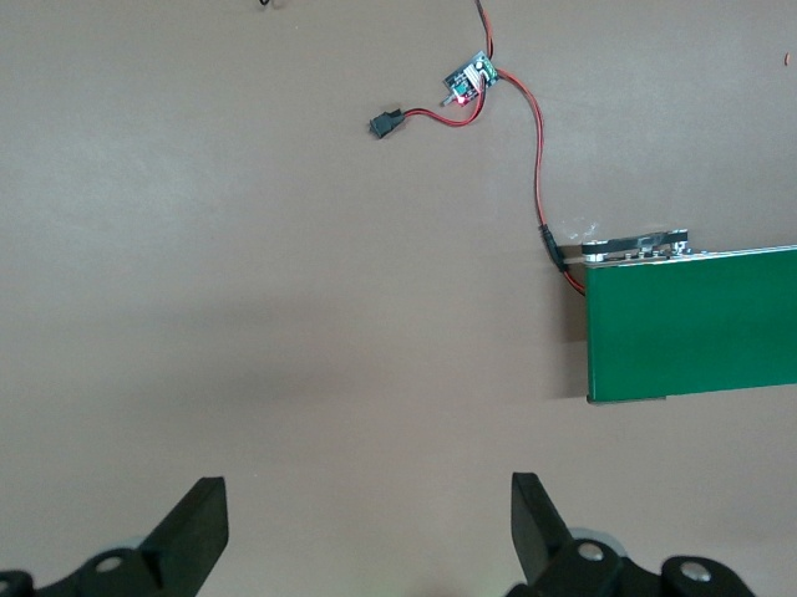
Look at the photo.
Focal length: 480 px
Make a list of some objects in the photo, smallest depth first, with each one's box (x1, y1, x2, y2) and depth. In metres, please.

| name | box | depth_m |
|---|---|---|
| green rectangular box | [587, 246, 797, 403] | 0.503 |
| small blue circuit board | [442, 51, 498, 106] | 0.518 |

